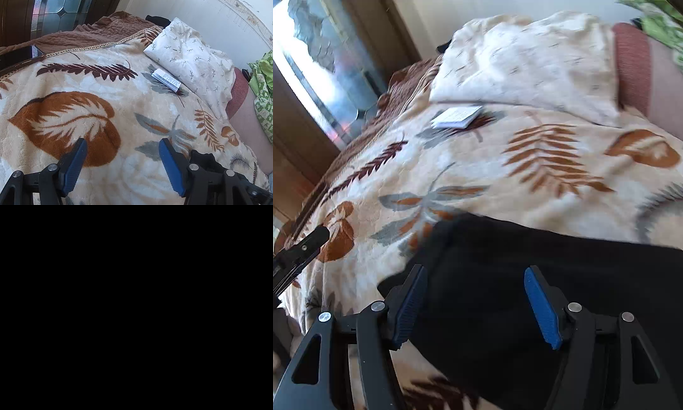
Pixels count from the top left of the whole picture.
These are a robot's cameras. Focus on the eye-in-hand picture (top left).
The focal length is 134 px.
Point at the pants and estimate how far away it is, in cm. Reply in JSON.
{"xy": [203, 157], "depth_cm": 20.3}
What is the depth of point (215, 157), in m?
0.242
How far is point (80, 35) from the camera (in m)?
0.320
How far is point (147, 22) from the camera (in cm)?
46.7
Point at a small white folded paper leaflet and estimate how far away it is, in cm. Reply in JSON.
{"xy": [166, 79], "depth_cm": 34.3}
